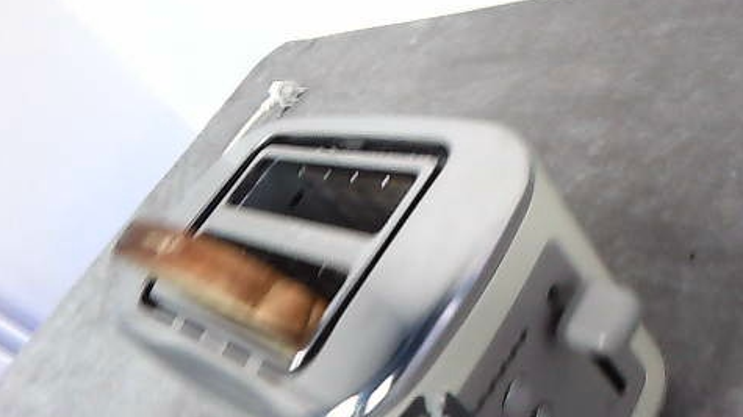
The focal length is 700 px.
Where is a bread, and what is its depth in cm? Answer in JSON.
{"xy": [227, 288], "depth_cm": 28.5}
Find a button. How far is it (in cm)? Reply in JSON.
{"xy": [606, 317], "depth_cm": 25.7}
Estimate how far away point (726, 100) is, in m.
0.48
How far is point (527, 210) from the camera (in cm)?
26.2
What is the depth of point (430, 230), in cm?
26.6
